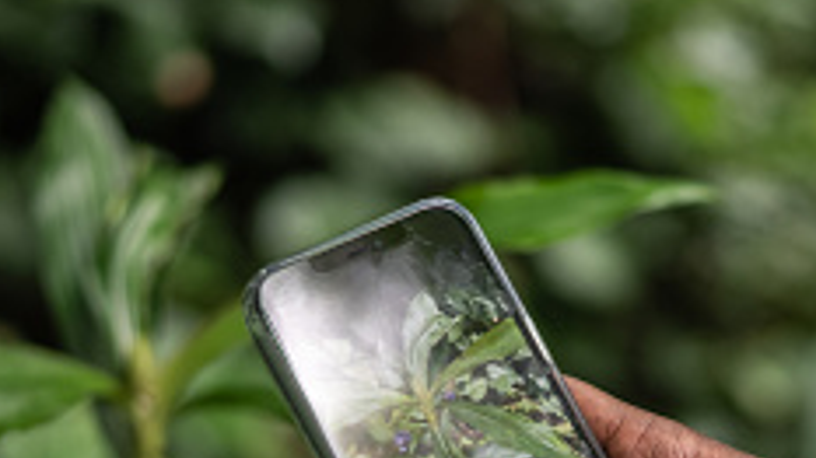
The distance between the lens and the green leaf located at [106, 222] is 492 mm.
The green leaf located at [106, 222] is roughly 52 mm across.
